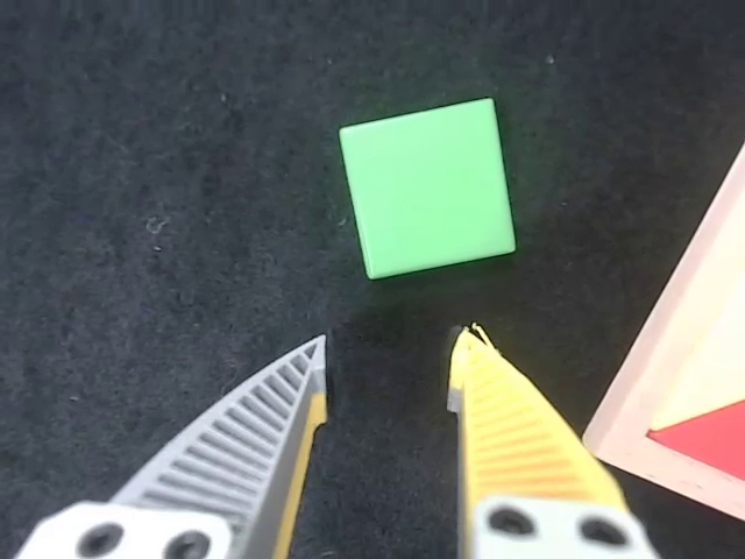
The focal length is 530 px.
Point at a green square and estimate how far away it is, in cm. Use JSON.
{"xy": [427, 185], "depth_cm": 12.0}
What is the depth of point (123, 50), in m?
0.12
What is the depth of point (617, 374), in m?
0.14
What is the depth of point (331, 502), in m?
0.14
